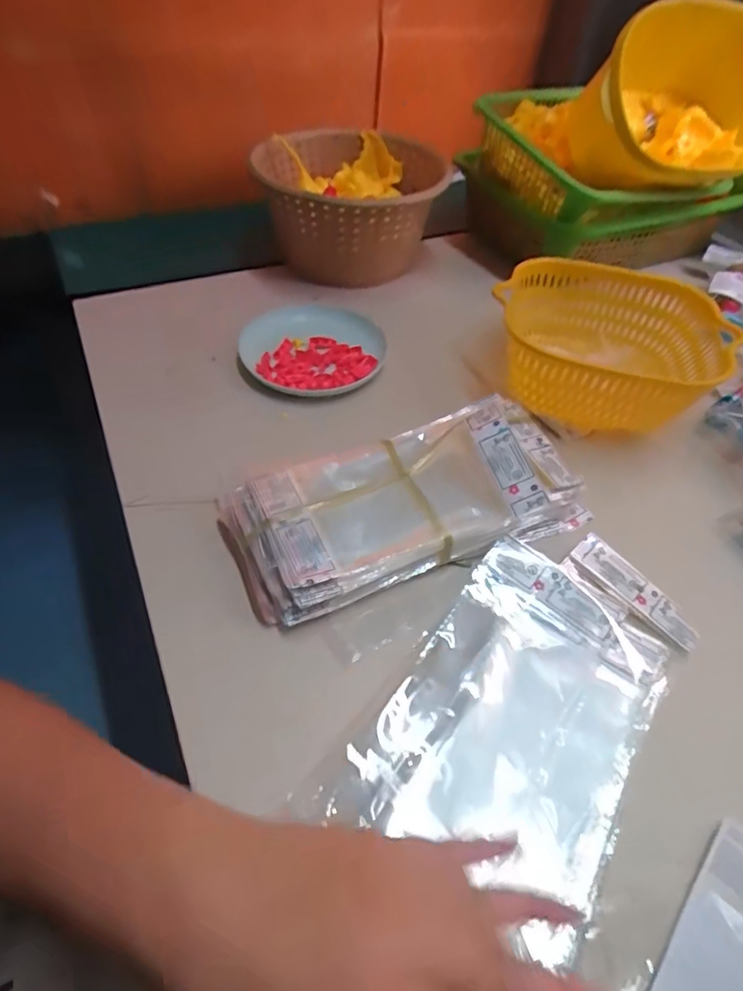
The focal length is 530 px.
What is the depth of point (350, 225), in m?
0.59
